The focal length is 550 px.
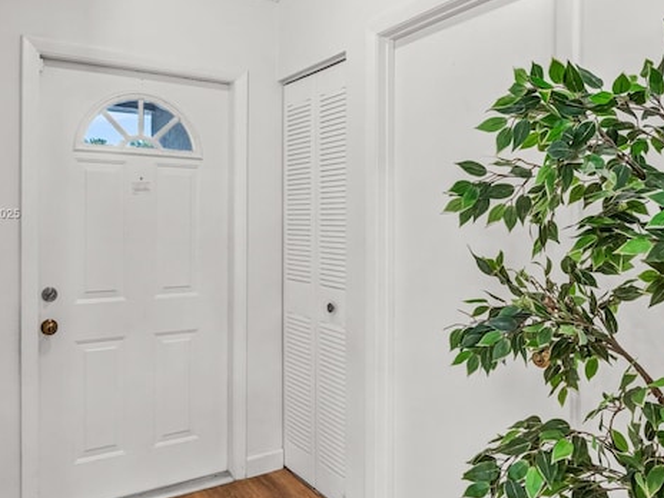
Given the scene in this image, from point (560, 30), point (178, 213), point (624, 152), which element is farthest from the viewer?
point (178, 213)

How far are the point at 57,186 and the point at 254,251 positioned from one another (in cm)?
95

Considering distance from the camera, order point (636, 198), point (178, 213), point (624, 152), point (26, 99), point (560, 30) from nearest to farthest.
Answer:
1. point (636, 198)
2. point (624, 152)
3. point (560, 30)
4. point (26, 99)
5. point (178, 213)

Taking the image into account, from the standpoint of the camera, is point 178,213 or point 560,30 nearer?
point 560,30

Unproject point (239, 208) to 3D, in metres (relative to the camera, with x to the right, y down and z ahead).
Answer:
(-0.45, -0.20, 2.67)

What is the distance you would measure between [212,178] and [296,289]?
69 centimetres

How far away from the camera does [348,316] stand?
91.8 inches

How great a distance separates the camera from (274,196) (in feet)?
9.13

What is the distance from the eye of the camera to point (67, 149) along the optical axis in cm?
229

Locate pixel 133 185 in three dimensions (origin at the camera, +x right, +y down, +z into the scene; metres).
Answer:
(-0.90, -0.29, 2.44)

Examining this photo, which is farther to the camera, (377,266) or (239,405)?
(239,405)

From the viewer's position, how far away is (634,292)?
104 cm

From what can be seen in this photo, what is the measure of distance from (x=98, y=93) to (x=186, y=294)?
3.28 ft

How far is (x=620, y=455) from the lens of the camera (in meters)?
0.87

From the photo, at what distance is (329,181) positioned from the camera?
247 cm

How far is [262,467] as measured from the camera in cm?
281

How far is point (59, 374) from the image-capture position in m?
2.33

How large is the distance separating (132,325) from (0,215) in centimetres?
73

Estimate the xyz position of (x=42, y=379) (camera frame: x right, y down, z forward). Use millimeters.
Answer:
(-1217, 548, 2285)

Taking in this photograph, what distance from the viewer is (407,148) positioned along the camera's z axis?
6.82 feet

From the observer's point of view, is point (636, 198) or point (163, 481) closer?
point (636, 198)

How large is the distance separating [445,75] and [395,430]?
133 centimetres

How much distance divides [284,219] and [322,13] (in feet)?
3.29
